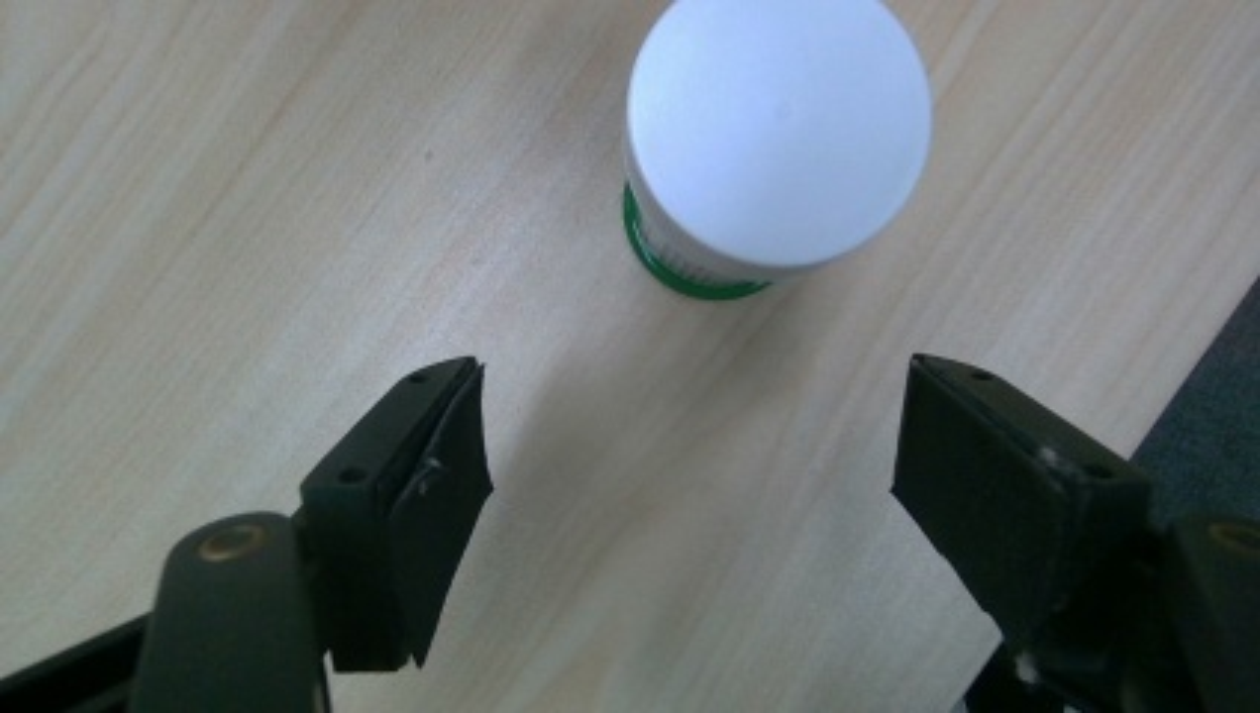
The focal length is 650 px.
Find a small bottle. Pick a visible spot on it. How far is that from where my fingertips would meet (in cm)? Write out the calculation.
Where the fingertips would meet: pixel (685, 399), depth ≈ 11.4 cm
Small bottle: pixel (780, 96), depth ≈ 8.3 cm
Ahead = object depth − fingertip depth = 8.3 − 11.4 = -3.1 cm
Right of the fingertips ≈ 1.0 cm
Down from the fingertips ≈ -4.1 cm
Straight-line distance = √(ahead² + right² + down²) = √((-3.1)² + 1.0² + (-4.1)²) = 5.2 cm
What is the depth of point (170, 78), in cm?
13.3
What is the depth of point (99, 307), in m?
0.133
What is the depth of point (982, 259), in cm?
14.4
